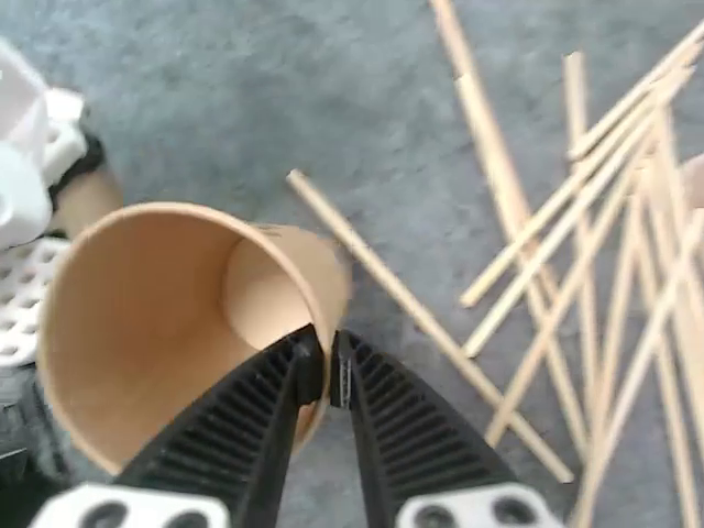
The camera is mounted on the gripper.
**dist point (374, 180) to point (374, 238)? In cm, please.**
2.7cm.

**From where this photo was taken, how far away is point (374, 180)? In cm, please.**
23.3cm.

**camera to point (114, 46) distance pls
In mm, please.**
219mm.

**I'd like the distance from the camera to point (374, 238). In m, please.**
0.231m.

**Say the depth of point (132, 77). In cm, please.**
21.9cm.

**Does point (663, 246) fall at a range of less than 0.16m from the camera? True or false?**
False.

